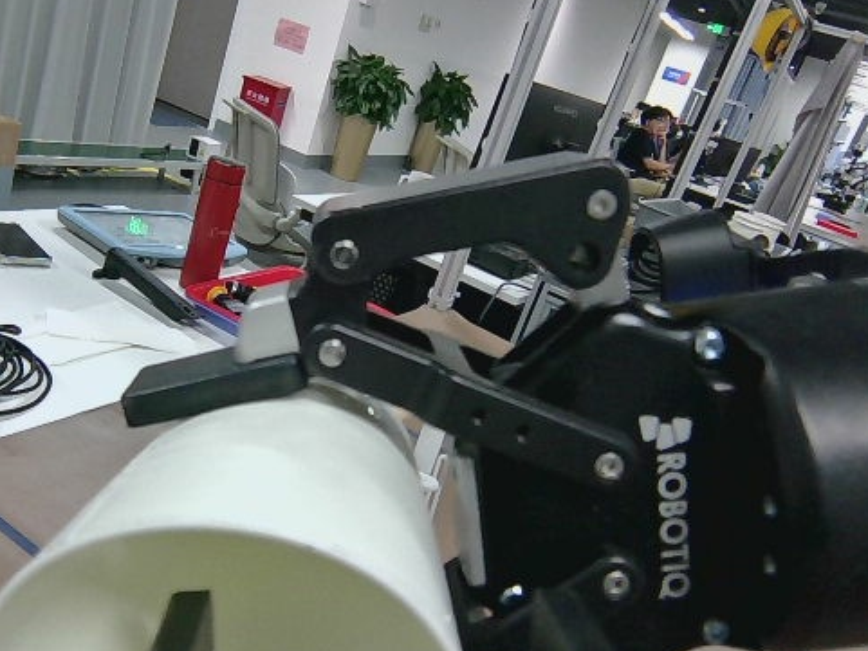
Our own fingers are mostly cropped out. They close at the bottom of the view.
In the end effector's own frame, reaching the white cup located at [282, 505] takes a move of 0.7 in to the left, 1.3 in up and 1.2 in back.
